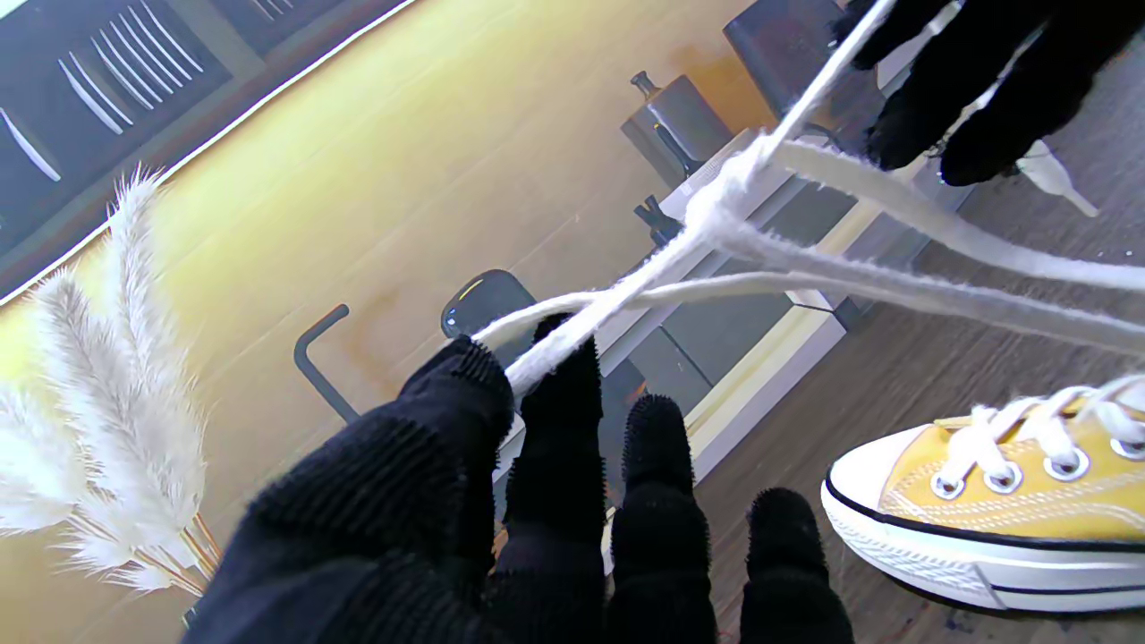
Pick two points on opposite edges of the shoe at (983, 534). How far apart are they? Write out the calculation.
True size: about 6.8 cm
Endpoints: (983, 407), (983, 606)
Size in the image = 606 - 407 = 199 px
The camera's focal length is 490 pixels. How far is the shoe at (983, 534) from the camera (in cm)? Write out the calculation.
Depth = focal length * true size / size in the image = 490 * 6.8 / 199 = 16.7 cm
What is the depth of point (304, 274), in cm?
44.2
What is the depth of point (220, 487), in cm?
41.0
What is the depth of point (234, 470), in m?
0.414
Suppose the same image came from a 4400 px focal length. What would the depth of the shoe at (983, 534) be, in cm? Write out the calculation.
Depth = focal length * true size / size in the image = 4400 * 6.8 / 199 = 150.4 cm
